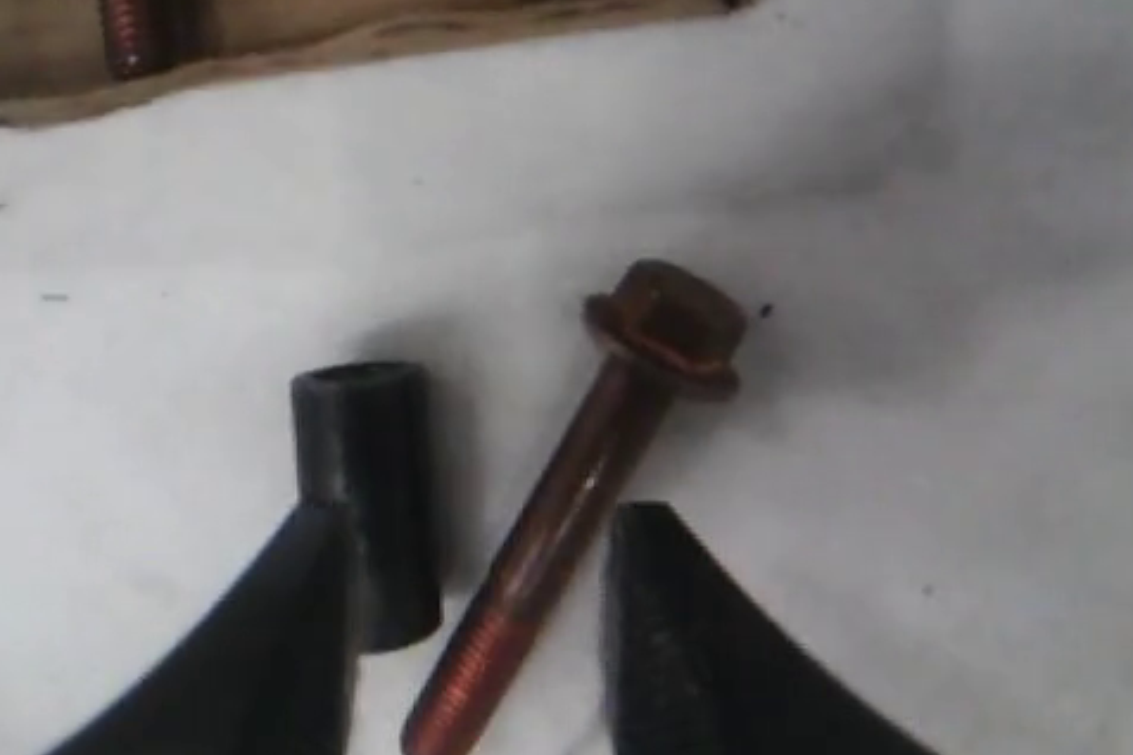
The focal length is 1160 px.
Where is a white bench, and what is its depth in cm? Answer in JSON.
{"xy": [960, 535], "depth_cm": 13.9}
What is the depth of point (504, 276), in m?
0.154
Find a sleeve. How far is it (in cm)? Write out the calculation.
Pixel: (371, 495)
Endpoints: (359, 362), (377, 651)
Size in the image = √((377 − 359)² + (651 − 362)²) = 290 px
Actual size ≈ 3.7 cm
Distance = focal length × actual size ÷ size in the image = 1160 × 3.7 ÷ 290 = 14.8 cm
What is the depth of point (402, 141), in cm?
15.6
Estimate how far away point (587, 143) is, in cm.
14.9
